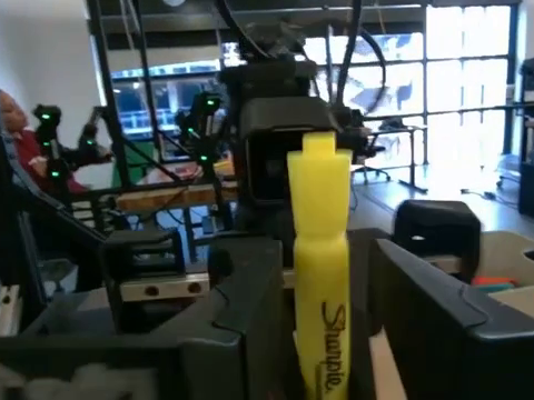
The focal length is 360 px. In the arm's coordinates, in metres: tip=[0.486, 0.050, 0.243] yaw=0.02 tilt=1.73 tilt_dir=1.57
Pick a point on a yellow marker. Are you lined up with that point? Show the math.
Yellow marker: pixel (319, 165)
Going straight down, the gripper lands at: (334, 258)
Offset right in the image ≈ -0.002 m
Offset up in the image ≈ -0.006 m (measured in the arm's xy plane; from this camera angle, the point appears above the landing spot)
Image right, in the arm's axes = (cos(yaw), sin(yaw)) = (cos(0.02), sin(0.02)) = (1.000, 0.020)
Image up, in the arm's axes = (-sin(yaw), cos(yaw)) = (-0.020, 1.000)
Move = offset right × image right + offset up × image up = -0.002 × (1.000, 0.020) + (-0.006) × (-0.020, 1.000) = (-0.002, -0.006) m
Goal = tip + move = (0.486, 0.050) + (-0.002, -0.006) = (0.484, 0.044) m
Length of the move = √((-0.002)² + (-0.006)²) = 0.006 m
Lined up (within 0.02 m)? 0.006 < 0.02, so yes
